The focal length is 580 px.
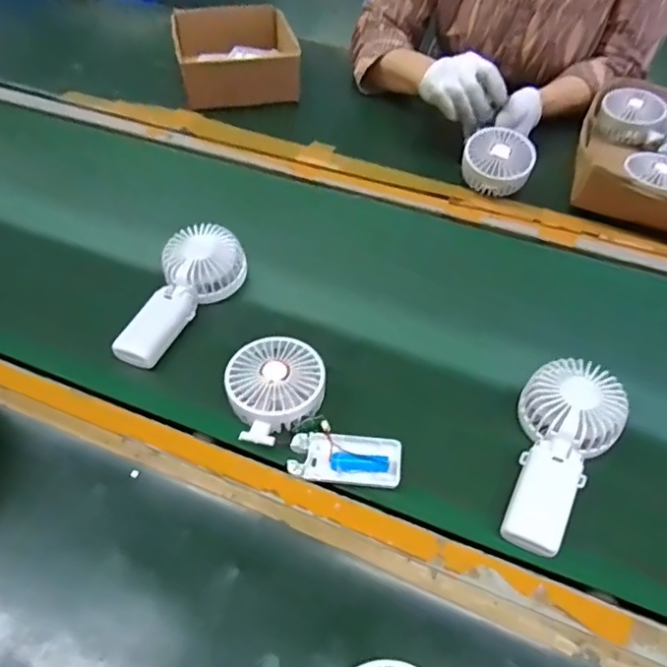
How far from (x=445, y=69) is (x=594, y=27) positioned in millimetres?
287

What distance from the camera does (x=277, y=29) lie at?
106.0 cm

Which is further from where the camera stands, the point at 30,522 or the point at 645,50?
the point at 645,50

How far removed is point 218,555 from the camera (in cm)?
44.1

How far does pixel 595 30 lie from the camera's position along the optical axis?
91.7 cm

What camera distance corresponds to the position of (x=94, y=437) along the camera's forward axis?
50.5 cm

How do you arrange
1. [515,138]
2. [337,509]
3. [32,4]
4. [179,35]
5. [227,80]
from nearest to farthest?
[337,509] < [515,138] < [227,80] < [179,35] < [32,4]

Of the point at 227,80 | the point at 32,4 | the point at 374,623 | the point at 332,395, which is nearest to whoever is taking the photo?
the point at 374,623

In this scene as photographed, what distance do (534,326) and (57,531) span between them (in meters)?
0.51

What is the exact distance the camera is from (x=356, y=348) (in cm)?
66.2

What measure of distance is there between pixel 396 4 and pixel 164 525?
885mm

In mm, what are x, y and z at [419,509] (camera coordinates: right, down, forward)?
(95, 195, 623)

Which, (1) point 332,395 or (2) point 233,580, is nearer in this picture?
(2) point 233,580

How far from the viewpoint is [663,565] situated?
0.52 metres

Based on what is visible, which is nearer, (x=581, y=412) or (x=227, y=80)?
(x=581, y=412)

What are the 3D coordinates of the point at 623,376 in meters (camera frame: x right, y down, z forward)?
(0.298, 0.045, 0.589)

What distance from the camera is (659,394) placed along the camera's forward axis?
0.56 meters

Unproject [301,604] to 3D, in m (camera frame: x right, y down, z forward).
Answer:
(-0.024, 0.200, 0.411)

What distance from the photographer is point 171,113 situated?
0.89m

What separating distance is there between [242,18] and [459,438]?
83.7 centimetres

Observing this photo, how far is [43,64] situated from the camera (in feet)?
3.58

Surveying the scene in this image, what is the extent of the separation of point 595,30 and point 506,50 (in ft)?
0.43

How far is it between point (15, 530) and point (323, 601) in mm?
257
